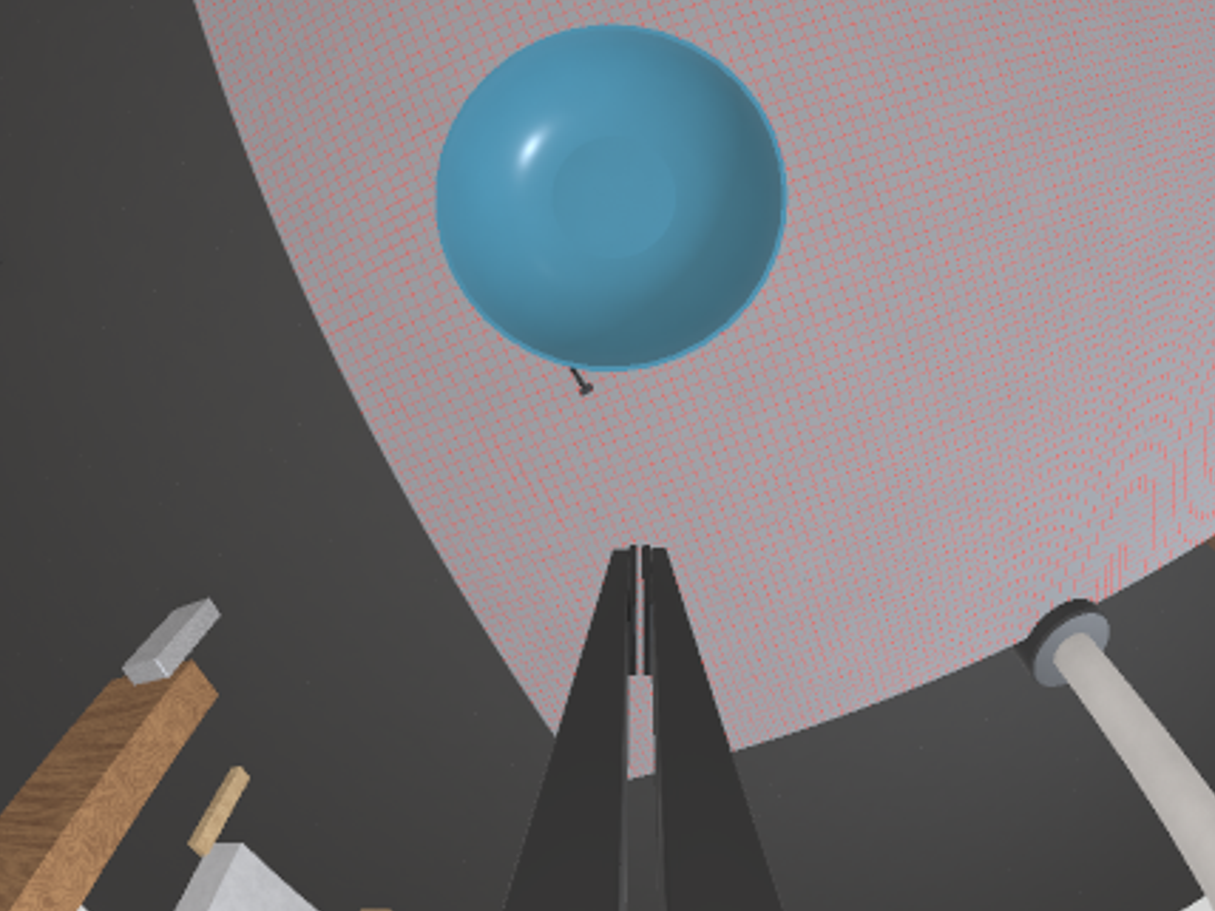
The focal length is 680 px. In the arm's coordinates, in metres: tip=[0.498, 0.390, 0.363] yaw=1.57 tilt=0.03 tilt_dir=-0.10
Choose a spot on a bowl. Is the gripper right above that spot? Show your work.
Bowl: pixel (611, 197)
Going straight down, the gripper lands at: (639, 298)
Gap right in the image ~ -0.016 m
Gap up in the image ~ 0.062 m
Image right, in the arm's axes = (cos(yaw), sin(yaw)) = (cos(1.57), sin(1.57)) = (0.001, 1.000)
Image up, in the arm's axes = (-sin(yaw), cos(yaw)) = (-1.000, 0.001)
Move = gap right * image right + gap up * image up = -0.016 * (0.001, 1.000) + 0.062 * (-1.000, 0.001) = (-0.062, -0.016) m
Target = tip + move = (0.498, 0.390) + (-0.062, -0.016) = (0.436, 0.374) m
Length of the move = sqrt((-0.062)**2 + (-0.016)**2) = 0.064 m
Lined up (within 0.02 m)? 0.064 >= 0.02, so no
